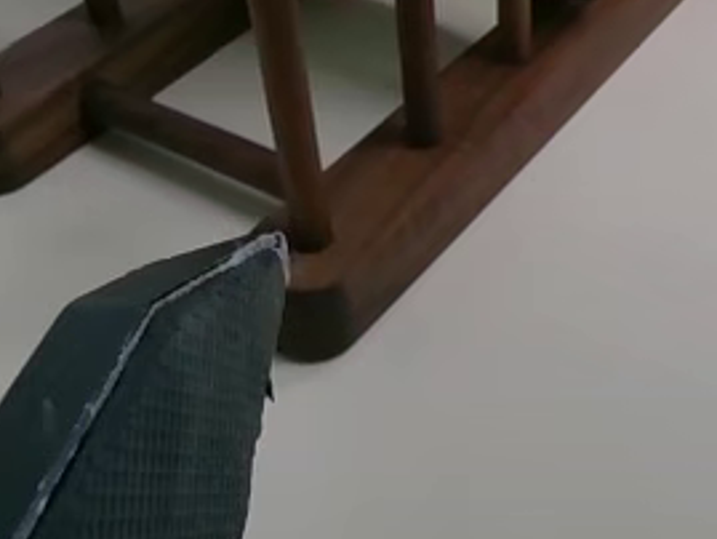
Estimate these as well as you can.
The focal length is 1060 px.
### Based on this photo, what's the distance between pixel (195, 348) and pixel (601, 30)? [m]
The direct distance between pixel (195, 348) and pixel (601, 30) works out to 0.205 m.

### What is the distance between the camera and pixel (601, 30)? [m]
In this image, the depth of pixel (601, 30) is roughly 0.263 m.

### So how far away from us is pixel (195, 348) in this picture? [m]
The camera's distance to pixel (195, 348) comes out to 0.085 m.

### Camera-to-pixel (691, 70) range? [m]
The estimated depth of pixel (691, 70) from the camera is 0.274 m.

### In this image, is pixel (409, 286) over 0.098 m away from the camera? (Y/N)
Y.

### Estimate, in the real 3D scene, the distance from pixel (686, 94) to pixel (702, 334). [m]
Between pixel (686, 94) and pixel (702, 334), the distance is 0.086 m.

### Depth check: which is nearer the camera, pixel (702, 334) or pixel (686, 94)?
Weighing pixel (702, 334) against pixel (686, 94) for camera distance, the nearer is pixel (702, 334).

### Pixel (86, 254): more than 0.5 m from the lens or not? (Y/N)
N.

